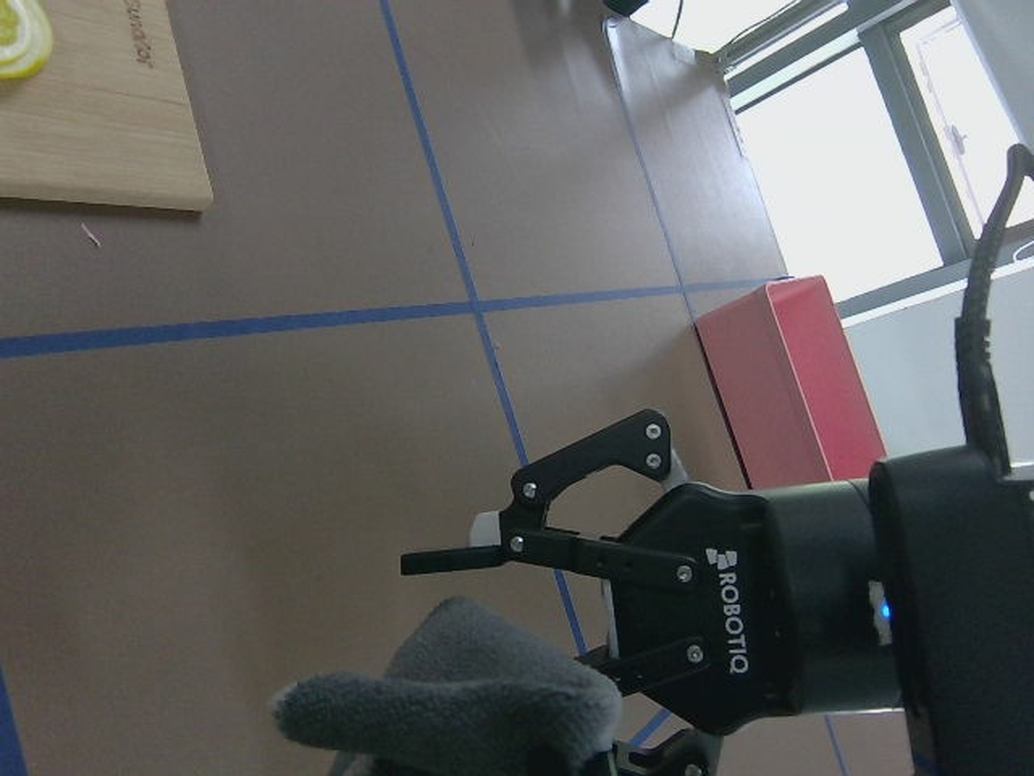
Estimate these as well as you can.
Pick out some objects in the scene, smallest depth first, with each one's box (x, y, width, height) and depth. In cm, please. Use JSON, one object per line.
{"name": "yellow lemon slice", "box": [0, 0, 53, 79], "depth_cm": 38.6}
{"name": "wooden cutting board", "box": [0, 0, 213, 210], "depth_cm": 42.8}
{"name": "red box", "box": [696, 278, 189, 210], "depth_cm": 87.7}

